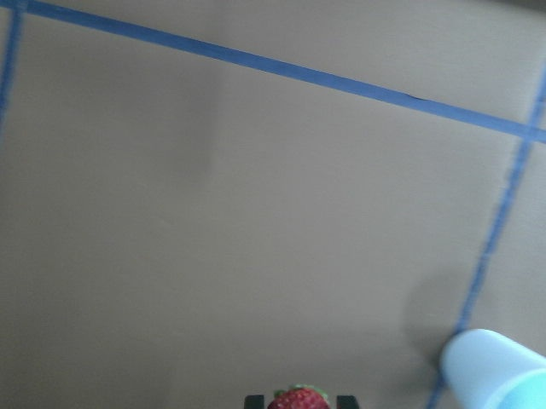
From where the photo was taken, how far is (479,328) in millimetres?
339

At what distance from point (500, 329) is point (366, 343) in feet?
0.387

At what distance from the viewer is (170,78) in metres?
0.292

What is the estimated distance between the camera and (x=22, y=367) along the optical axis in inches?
12.57

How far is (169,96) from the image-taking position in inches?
11.56

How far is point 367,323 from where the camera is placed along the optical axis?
1.087 ft

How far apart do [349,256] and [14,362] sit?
283 mm

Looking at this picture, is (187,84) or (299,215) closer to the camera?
(187,84)

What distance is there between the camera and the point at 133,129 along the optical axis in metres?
0.296

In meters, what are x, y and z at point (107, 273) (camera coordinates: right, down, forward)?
(-0.130, 0.052, 0.312)

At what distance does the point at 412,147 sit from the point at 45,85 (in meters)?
0.278

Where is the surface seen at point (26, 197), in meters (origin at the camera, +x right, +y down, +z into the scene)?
(-0.186, -0.007, 0.299)

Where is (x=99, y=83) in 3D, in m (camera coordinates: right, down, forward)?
(-0.127, -0.090, 0.289)

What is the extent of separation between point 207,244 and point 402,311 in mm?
171

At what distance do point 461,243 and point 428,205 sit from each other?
0.043m

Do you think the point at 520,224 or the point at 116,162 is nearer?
the point at 116,162

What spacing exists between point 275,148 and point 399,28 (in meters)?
0.128

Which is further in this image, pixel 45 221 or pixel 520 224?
pixel 520 224

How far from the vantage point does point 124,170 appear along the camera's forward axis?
0.300 metres

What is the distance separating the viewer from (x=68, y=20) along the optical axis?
0.923ft

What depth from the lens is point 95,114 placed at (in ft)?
0.959
